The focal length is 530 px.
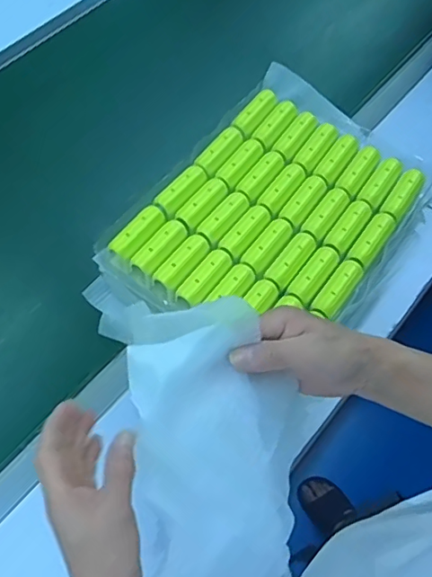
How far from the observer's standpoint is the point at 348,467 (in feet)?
4.66

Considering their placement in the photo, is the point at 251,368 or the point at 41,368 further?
the point at 41,368

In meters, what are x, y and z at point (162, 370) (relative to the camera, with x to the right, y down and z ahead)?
(-0.035, 0.054, 0.348)

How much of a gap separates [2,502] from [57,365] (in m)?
0.20

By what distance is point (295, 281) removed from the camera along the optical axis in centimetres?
59.4

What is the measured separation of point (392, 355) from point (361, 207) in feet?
0.87

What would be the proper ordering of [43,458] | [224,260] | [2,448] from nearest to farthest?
[43,458], [224,260], [2,448]

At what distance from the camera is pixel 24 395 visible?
797mm

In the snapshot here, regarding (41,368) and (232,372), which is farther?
(41,368)

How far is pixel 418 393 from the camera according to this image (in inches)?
16.79

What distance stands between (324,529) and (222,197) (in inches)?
42.01

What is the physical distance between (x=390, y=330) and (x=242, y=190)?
33.8 centimetres

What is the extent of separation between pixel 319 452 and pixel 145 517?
1105 millimetres

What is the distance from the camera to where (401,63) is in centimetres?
121.9

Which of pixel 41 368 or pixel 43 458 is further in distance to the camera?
pixel 41 368

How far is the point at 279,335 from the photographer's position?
1.337 ft

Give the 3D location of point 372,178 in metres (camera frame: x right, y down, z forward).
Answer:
(0.195, -0.138, 0.653)

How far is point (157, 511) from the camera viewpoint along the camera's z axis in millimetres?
377

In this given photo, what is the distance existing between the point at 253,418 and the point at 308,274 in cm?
24.5

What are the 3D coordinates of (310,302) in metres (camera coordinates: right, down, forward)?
(0.105, 0.015, 0.583)

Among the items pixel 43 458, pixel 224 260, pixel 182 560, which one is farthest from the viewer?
pixel 224 260

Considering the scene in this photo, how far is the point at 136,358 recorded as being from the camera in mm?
353

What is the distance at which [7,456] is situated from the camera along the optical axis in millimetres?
774
